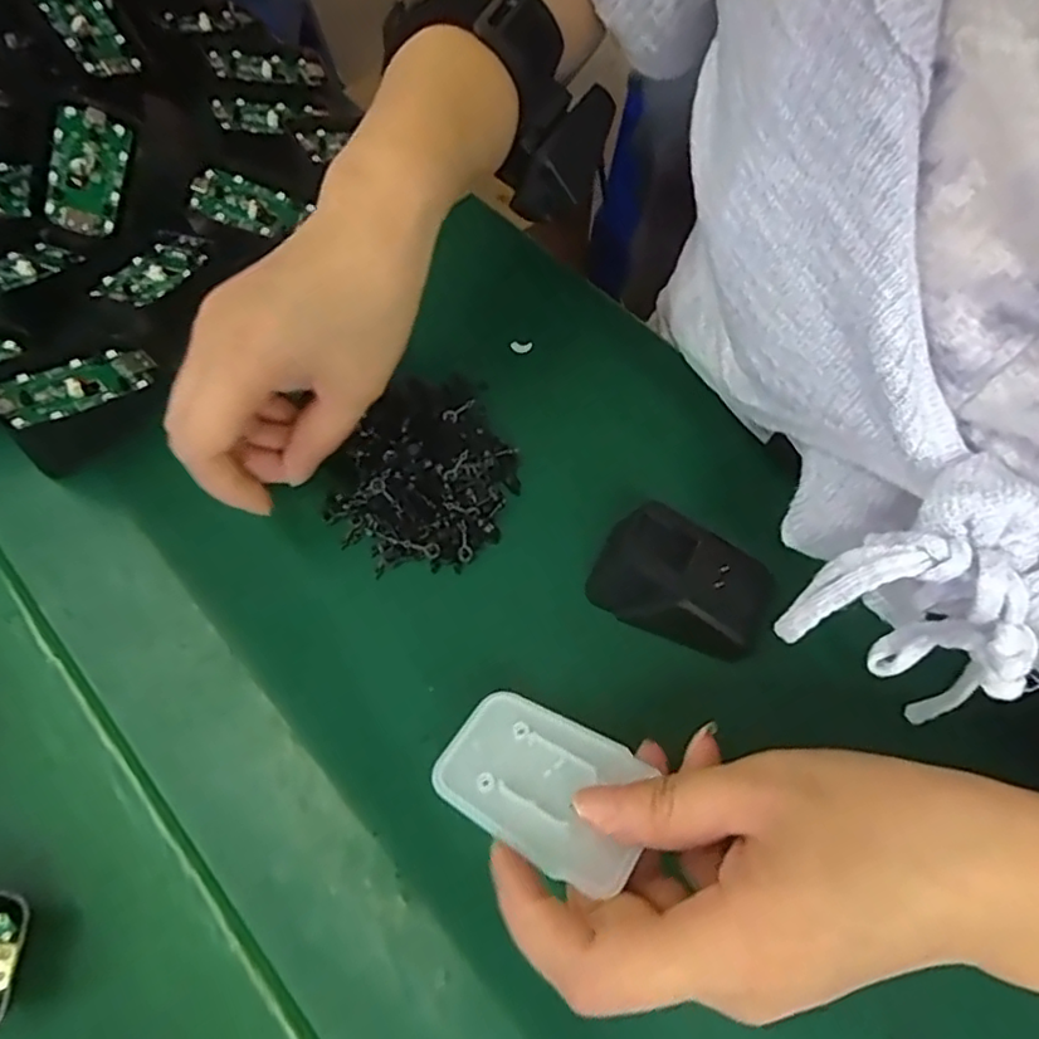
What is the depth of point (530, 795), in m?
0.226
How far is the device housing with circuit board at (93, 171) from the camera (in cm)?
36.4
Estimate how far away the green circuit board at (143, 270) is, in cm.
34.6
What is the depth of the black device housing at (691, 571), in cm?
28.2
